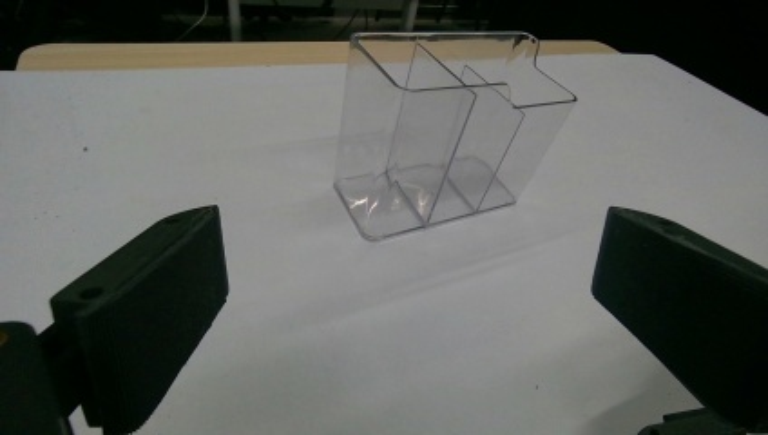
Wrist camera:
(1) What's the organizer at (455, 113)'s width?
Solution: About 13.2 cm.
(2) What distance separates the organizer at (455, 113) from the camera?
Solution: Approximately 19.0 cm.
